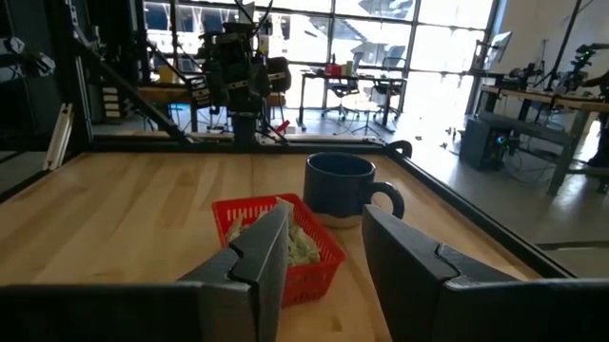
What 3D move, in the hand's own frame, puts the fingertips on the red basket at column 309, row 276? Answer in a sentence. Go 0.2 inches to the left, 5.7 inches down and 5.8 inches forward.
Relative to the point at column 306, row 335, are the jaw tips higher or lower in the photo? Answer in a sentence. In the photo, the jaw tips appear higher than the point at column 306, row 335.
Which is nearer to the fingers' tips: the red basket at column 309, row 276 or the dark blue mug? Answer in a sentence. Between the red basket and the dark blue mug, the closer to the fingers is the red basket.
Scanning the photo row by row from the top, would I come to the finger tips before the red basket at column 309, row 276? Yes.
